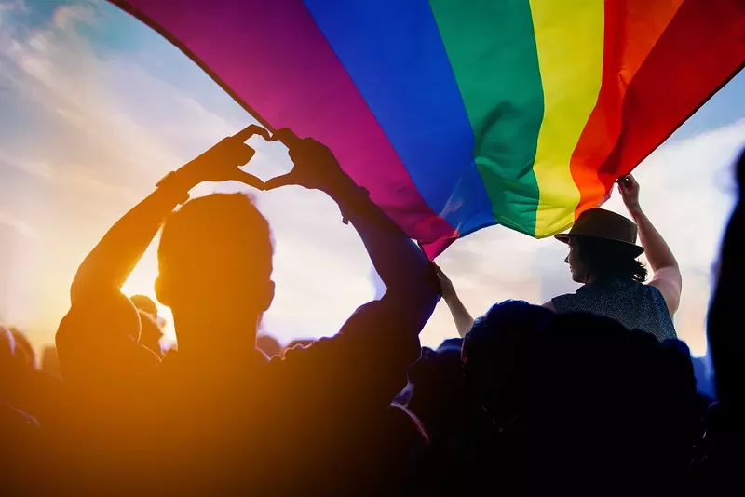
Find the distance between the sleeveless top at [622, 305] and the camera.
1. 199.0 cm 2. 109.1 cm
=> 1
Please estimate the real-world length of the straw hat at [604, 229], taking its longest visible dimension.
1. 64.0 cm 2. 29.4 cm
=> 2
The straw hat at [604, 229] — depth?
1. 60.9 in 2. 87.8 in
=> 2
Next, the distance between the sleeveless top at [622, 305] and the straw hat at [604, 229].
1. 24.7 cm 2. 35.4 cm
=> 2
